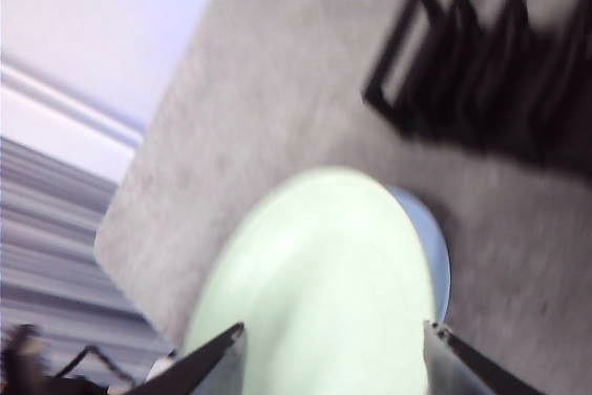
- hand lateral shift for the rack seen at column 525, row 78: right: 6 inches
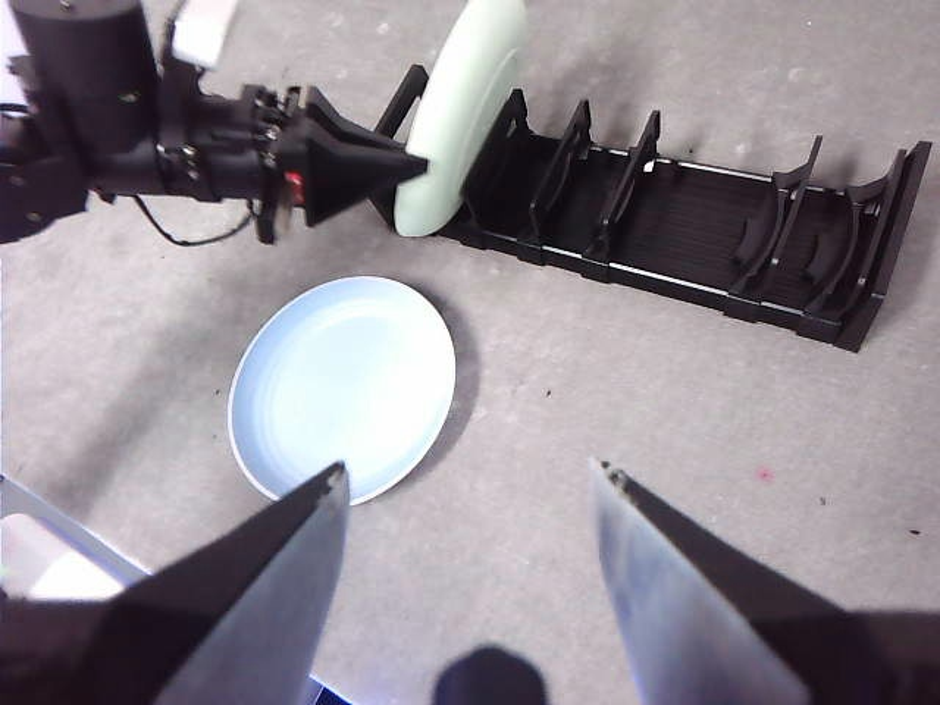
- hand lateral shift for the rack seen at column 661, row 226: right: 6 inches
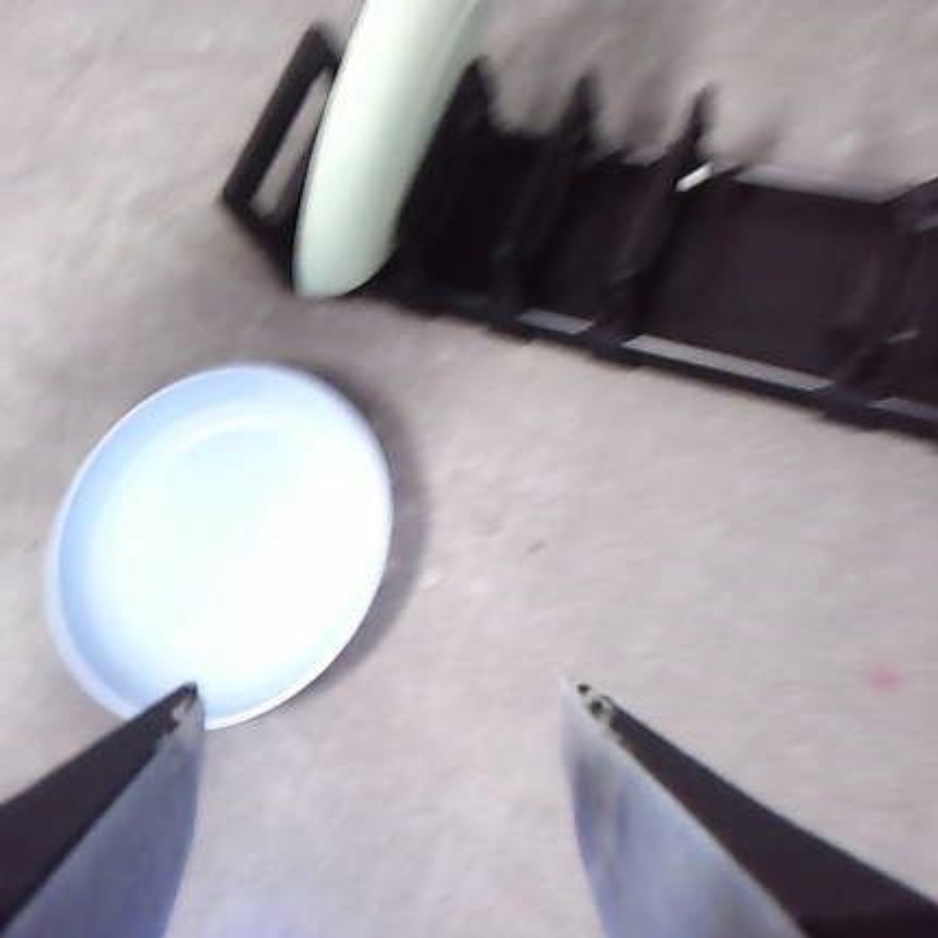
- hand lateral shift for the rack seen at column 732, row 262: right: 6 inches
